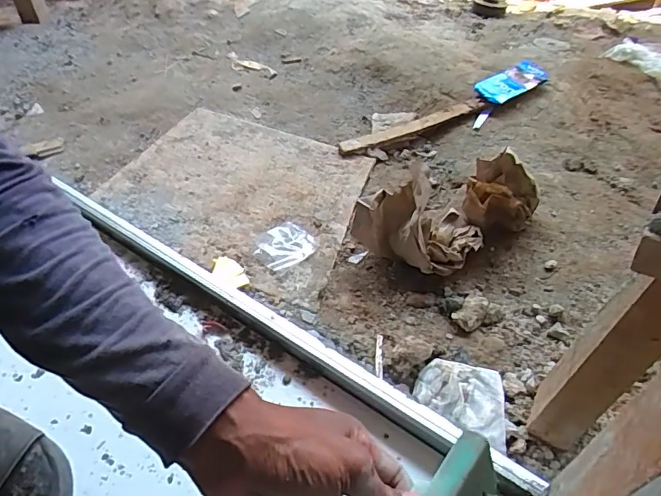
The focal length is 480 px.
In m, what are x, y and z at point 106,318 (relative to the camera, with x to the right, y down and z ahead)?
(-0.133, 0.042, 0.285)

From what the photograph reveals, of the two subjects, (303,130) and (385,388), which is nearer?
(385,388)

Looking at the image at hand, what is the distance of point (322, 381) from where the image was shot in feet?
1.44

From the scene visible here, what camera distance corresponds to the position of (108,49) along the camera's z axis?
986 millimetres

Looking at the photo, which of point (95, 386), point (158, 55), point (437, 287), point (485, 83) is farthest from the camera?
point (158, 55)

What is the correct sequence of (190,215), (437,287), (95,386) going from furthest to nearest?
(190,215)
(437,287)
(95,386)

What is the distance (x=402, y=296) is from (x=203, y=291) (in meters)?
0.22

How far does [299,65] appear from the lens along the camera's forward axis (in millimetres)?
921

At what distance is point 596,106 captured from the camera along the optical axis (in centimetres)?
72.8

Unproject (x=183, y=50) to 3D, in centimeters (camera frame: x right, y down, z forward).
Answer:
(-29.6, -39.7, 96.7)

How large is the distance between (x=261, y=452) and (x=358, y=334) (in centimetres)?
26.0

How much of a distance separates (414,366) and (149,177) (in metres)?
0.49

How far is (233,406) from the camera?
0.28 m

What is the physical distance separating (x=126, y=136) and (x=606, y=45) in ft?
2.90

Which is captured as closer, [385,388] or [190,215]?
[385,388]

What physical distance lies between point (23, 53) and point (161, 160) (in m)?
0.51

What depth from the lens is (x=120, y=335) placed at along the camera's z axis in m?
0.28

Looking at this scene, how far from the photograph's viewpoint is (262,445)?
27.6cm

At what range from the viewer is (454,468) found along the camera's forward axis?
30.6cm

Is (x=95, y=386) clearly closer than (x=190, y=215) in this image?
Yes

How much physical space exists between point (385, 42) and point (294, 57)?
180 mm

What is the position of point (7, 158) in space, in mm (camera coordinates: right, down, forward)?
(-199, -55, 296)

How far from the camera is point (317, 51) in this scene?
93.4 centimetres
